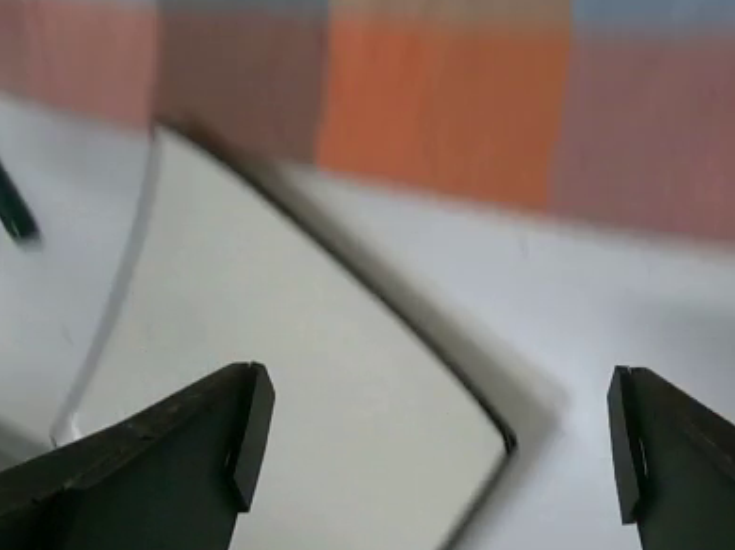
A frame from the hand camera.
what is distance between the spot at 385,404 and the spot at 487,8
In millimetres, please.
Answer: 165 millimetres.
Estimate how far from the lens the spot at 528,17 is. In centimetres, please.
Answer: 24.4 centimetres.
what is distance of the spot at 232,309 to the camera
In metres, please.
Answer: 0.369 metres.
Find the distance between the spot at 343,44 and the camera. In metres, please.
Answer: 0.292 metres.
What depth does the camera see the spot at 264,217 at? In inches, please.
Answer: 13.5 inches.
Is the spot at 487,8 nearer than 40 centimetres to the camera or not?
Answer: Yep.
